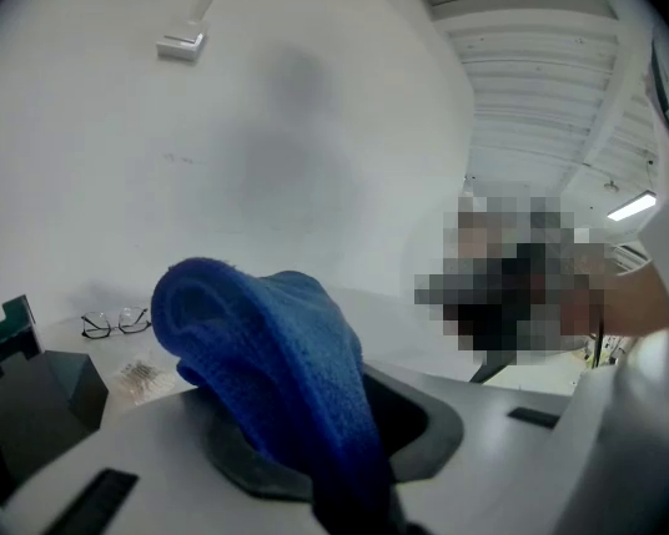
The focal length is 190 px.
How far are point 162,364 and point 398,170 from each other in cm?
95.6

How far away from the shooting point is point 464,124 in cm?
113.3

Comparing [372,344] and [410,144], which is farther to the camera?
[410,144]

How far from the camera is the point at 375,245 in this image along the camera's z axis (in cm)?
81.1

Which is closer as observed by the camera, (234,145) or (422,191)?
(234,145)

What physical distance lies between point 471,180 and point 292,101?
3989 mm

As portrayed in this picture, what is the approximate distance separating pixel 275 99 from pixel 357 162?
326mm

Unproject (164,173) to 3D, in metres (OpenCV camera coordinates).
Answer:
(-0.335, -0.188, 0.269)

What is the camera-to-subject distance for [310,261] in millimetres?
602

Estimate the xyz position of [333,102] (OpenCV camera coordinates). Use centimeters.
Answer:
(0.4, -48.4, 45.0)

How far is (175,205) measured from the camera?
12.04 inches

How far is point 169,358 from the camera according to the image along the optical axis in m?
0.21

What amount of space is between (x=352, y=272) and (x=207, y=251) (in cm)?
53.8

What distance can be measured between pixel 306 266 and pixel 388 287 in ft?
1.97

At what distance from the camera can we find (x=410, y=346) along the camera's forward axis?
40.7cm

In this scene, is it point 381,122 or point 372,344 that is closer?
point 372,344

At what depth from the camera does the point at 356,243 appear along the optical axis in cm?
72.6

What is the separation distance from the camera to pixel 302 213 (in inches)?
20.62

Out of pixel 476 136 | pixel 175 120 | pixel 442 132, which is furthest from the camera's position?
pixel 476 136

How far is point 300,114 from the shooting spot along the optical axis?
0.41 meters

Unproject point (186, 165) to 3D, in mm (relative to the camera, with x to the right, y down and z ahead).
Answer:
(-299, -211, 293)

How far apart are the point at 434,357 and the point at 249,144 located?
646mm

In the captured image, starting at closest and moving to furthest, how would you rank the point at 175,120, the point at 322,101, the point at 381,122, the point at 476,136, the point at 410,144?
the point at 175,120
the point at 322,101
the point at 381,122
the point at 410,144
the point at 476,136
